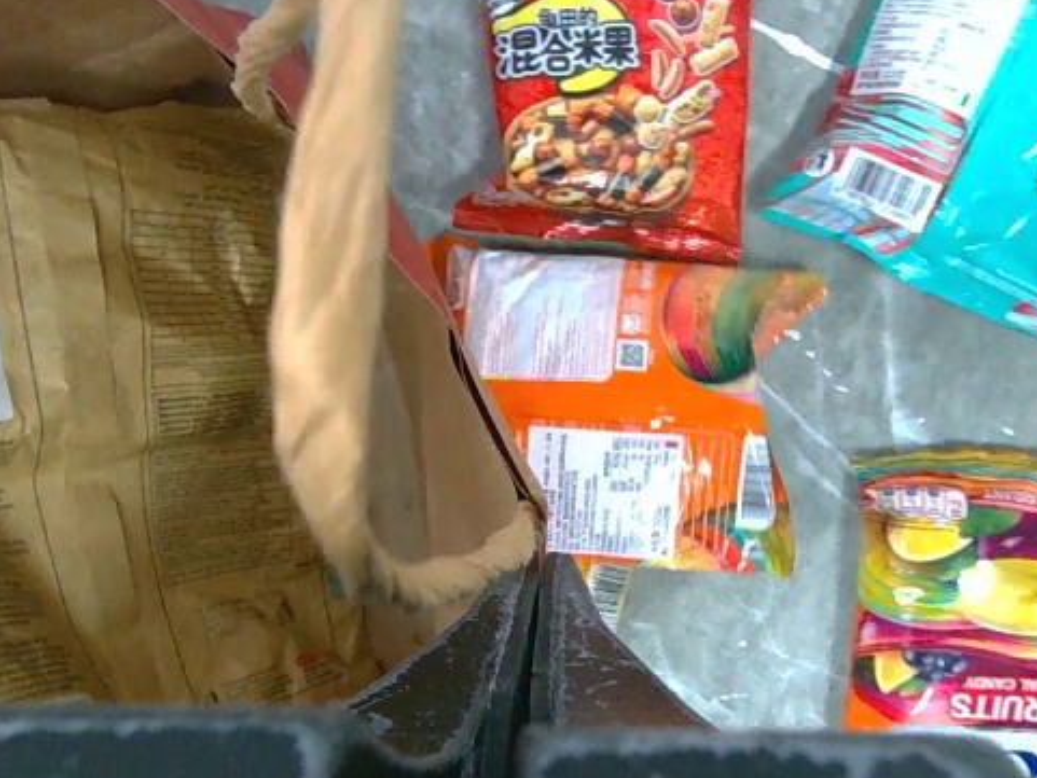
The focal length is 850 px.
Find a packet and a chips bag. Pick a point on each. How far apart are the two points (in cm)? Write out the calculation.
Packet: at (1020, 574), depth ≈ 32.7 cm
Chips bag: at (617, 48), depth ≈ 31.7 cm
Offset in the image plane ≈ 25.4 cm
Depth offset = 32.7 − 31.7 = 1.0 cm
Straight-line distance = √(offset in the image plane² + depth offset²) = √(25.4² + 1.0²) = 25.4 cm
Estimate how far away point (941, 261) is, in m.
0.319
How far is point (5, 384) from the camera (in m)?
0.224
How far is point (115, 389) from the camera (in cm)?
24.2
